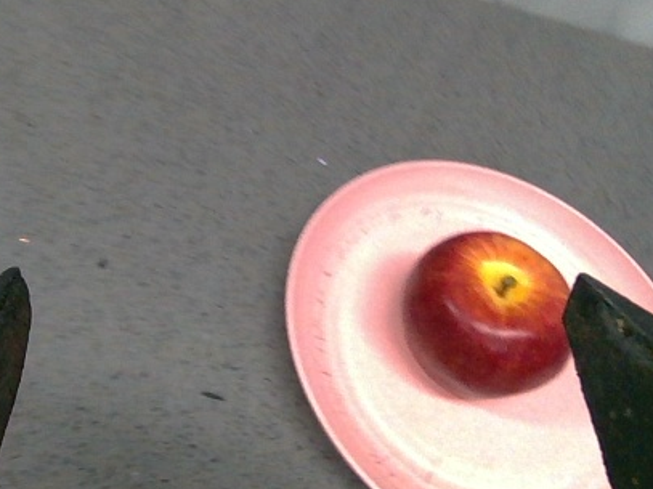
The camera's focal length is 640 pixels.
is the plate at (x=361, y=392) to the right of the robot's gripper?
Yes
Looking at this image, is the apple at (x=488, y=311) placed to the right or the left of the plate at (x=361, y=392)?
right
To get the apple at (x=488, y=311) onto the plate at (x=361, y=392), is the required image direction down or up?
down
